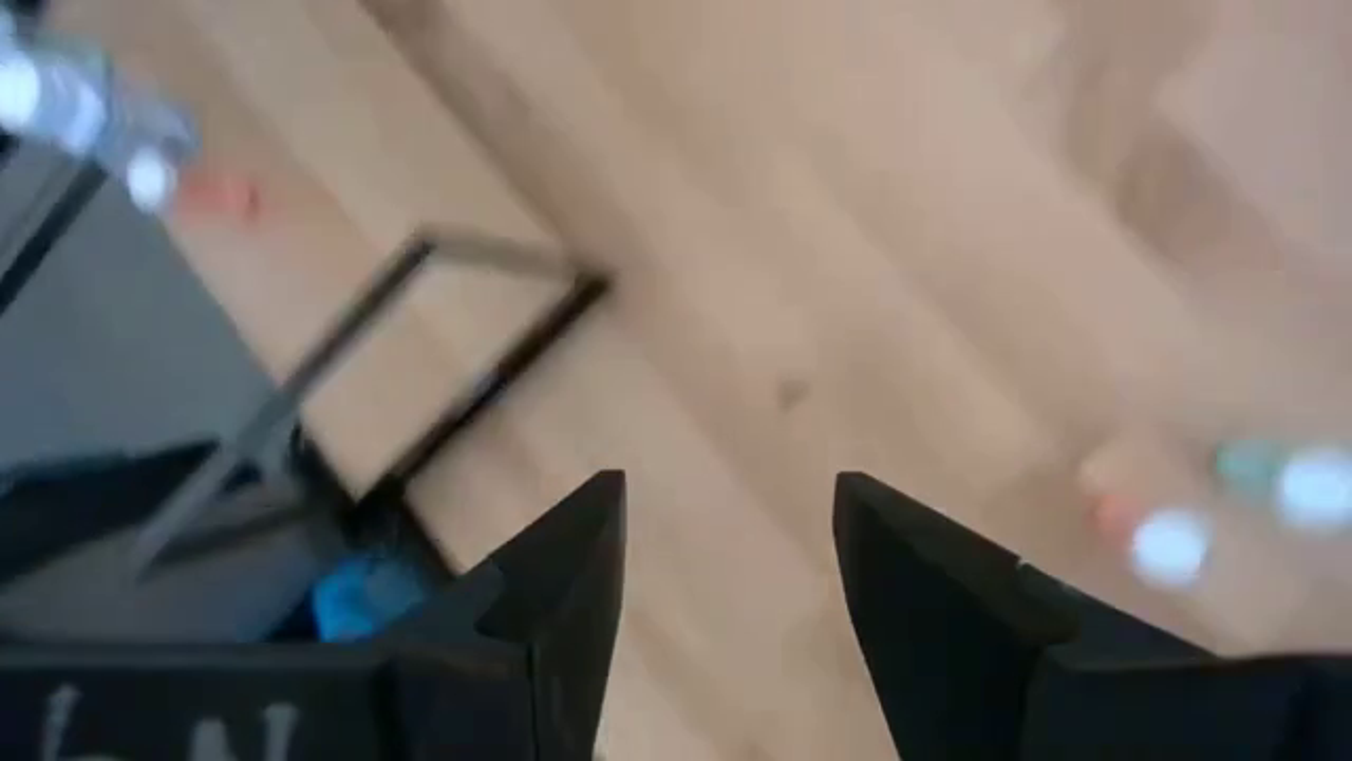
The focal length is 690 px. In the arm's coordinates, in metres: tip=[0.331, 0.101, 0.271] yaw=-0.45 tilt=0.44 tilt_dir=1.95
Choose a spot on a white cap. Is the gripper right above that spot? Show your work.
White cap: at (1171, 540)
Where the gripper would land: (864, 377)
Offset right in the image ~ 0.129 m
Offset up in the image ~ -0.061 m
Image right, in the arm's axes = (cos(yaw), sin(yaw)) = (cos(-0.45), sin(-0.45)) = (0.900, -0.435)
Image up, in the arm's axes = (-sin(yaw), cos(yaw)) = (0.435, 0.900)
Move = offset right * image right + offset up * image up = 0.129 * (0.900, -0.435) + (-0.061) * (0.435, 0.900) = (0.090, -0.111) m
Goal = tip + move = (0.331, 0.101) + (0.090, -0.111) = (0.421, -0.010) m
Length of the move = sqrt(0.090**2 + (-0.111)**2) = 0.143 m
Lined up (within 0.02 m)? 0.143 >= 0.02, so no
